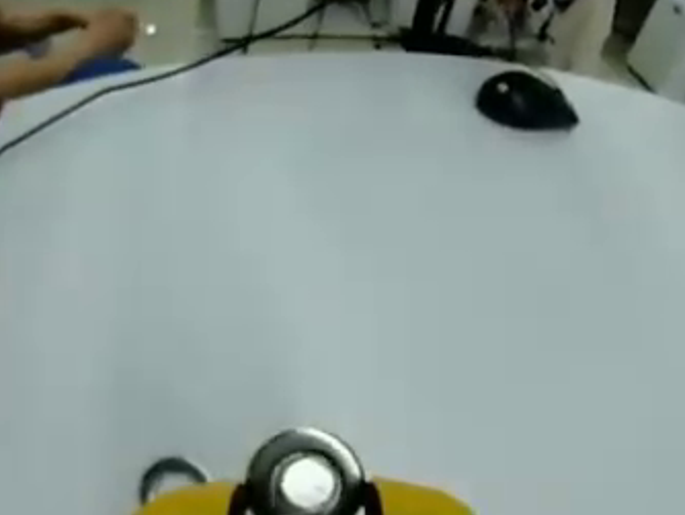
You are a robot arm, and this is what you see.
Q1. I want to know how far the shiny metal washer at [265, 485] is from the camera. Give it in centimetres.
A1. Approximately 11.9 cm.

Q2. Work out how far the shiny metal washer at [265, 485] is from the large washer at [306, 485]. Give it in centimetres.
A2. Approximately 1.3 cm.

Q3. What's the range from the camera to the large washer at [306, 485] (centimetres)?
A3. Approximately 12.1 cm.

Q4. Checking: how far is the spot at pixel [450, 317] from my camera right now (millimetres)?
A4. Approximately 236 mm.

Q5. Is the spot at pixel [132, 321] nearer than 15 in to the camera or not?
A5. Yes.

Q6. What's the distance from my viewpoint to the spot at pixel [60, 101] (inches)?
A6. Approximately 11.9 in.

